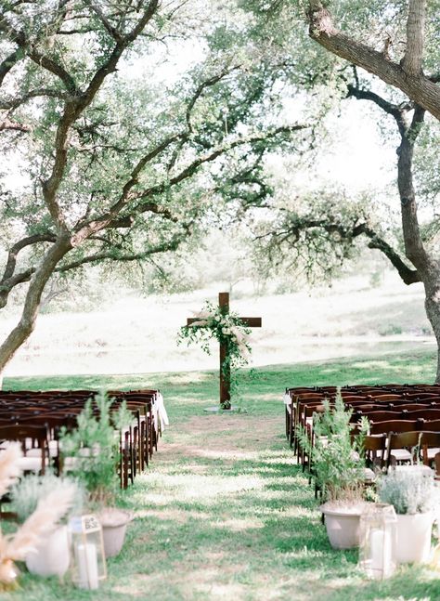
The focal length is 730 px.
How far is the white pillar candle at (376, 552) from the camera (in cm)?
530.1
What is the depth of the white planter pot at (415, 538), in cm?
553.9
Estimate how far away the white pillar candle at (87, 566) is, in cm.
505.1
